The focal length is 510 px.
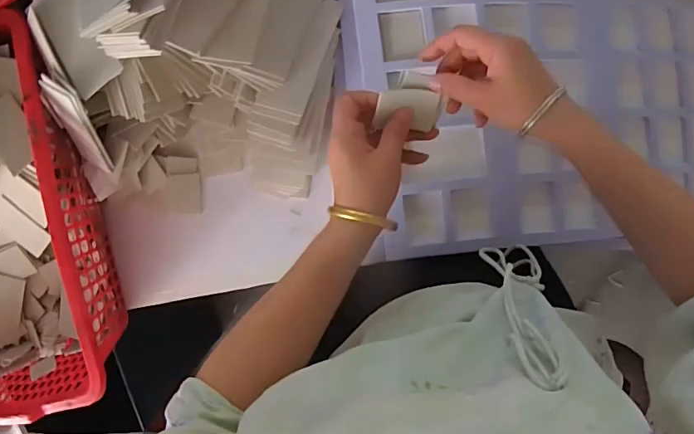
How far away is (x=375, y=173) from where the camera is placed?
420 mm

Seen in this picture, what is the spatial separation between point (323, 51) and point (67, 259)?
36.3 centimetres

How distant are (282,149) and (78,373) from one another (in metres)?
0.378

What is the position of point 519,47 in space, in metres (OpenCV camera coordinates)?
(0.130, -0.135, 0.367)

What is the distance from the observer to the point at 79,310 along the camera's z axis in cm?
49.4

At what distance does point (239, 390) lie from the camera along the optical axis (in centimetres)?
39.3

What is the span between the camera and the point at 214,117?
59.9 centimetres

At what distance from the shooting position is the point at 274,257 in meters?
0.643

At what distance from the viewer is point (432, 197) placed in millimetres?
533

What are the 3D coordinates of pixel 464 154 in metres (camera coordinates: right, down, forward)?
(0.121, -0.067, 0.520)

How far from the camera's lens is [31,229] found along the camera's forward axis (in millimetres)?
566

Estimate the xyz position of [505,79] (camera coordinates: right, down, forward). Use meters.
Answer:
(0.119, -0.108, 0.370)

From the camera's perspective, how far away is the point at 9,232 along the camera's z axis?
55.5 centimetres

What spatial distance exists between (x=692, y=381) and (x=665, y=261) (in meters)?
0.114

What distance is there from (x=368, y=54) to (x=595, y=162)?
0.843 feet

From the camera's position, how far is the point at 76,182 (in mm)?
571
